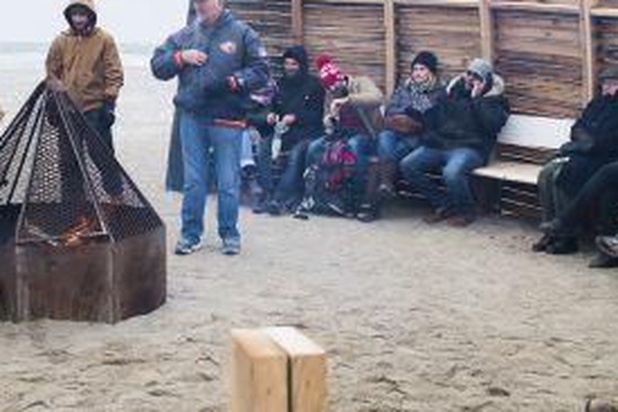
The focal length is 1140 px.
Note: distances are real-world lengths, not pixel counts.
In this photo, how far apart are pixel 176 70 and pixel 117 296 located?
88.5 inches

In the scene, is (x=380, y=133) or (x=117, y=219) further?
(x=380, y=133)

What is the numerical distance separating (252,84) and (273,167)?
290 cm

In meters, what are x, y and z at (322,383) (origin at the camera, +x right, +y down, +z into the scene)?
(0.02, 0.22, 1.46)

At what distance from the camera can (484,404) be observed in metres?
4.92

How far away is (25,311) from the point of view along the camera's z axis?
583 centimetres

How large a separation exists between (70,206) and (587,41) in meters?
4.74

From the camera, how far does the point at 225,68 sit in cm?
755

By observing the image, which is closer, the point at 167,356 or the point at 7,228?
the point at 167,356

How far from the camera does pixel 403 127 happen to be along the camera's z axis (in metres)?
9.82

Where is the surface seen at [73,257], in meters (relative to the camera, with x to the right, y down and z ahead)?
(-1.22, 0.27, 5.82)

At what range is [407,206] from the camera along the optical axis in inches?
404

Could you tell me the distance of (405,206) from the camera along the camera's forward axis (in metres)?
10.3

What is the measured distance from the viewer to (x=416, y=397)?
4.97 m

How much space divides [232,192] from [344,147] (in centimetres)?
231

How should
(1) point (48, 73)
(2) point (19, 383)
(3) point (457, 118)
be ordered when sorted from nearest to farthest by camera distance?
1. (2) point (19, 383)
2. (1) point (48, 73)
3. (3) point (457, 118)

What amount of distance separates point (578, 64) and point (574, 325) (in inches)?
150

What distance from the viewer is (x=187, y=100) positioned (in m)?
7.59

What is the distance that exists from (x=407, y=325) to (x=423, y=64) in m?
4.18

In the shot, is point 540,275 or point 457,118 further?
point 457,118

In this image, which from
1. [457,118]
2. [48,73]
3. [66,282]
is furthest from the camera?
[457,118]

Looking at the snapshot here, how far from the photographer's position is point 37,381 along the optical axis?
4.99 m

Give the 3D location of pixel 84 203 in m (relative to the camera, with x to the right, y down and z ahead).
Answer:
(-1.27, -0.01, 6.38)
